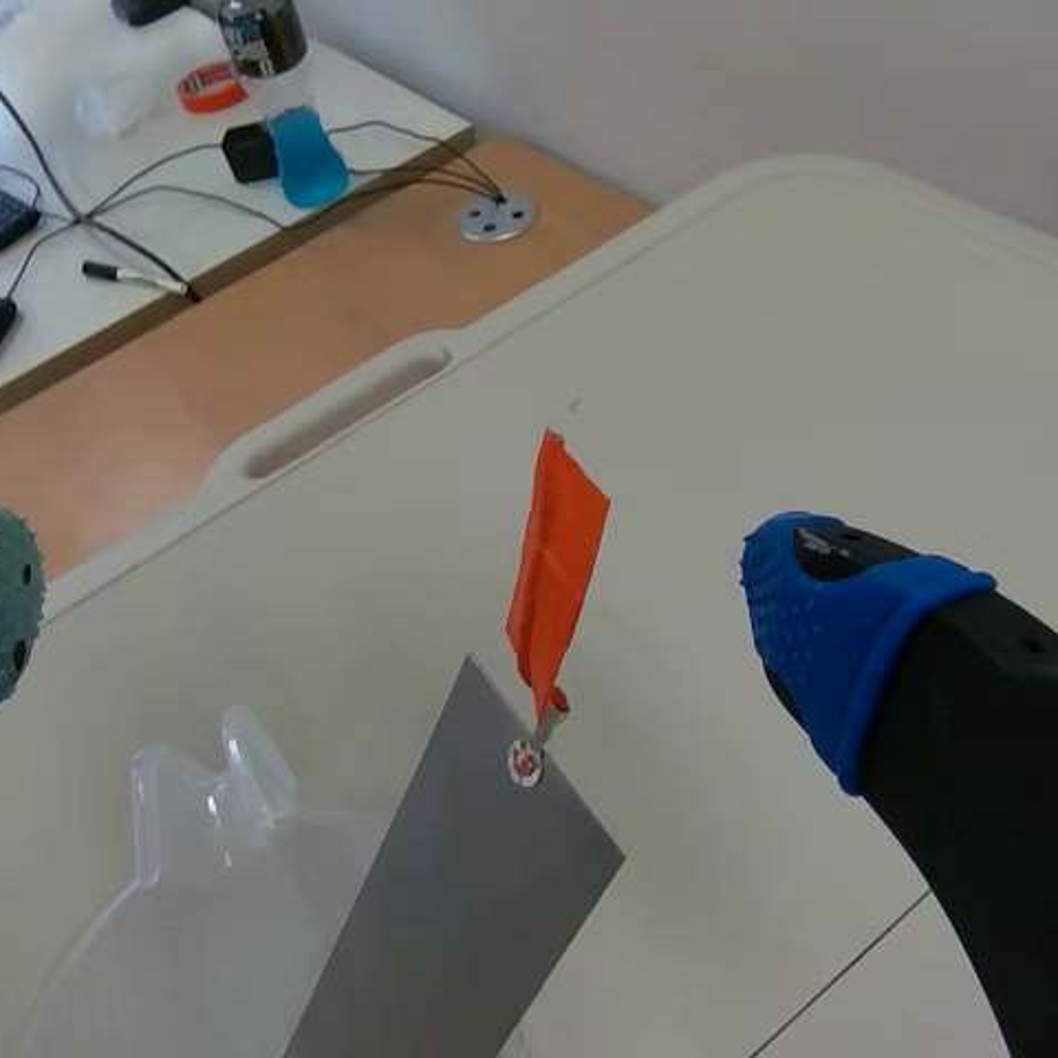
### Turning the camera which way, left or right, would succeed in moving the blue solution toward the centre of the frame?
left

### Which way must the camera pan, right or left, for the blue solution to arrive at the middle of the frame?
left

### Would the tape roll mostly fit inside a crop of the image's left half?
yes

